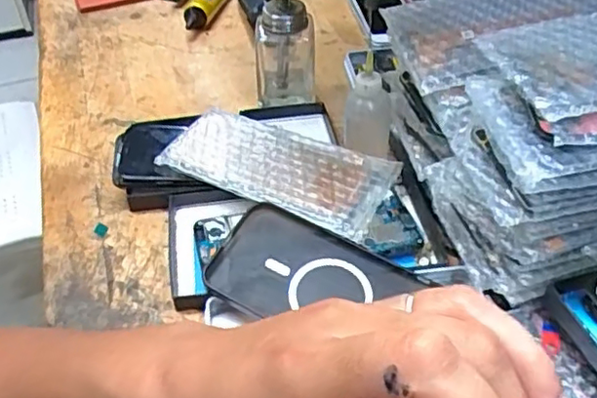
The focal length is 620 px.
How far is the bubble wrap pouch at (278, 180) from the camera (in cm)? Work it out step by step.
Opposite edges: (185, 129), (380, 204)
True size ≈ 16.6 cm
Size in pixels = √((380 - 185)² + (204 - 129)²) = 209 px
Distance = focal length · true size / size in pixels = 620 · 16.6 / 209 = 49.2 cm
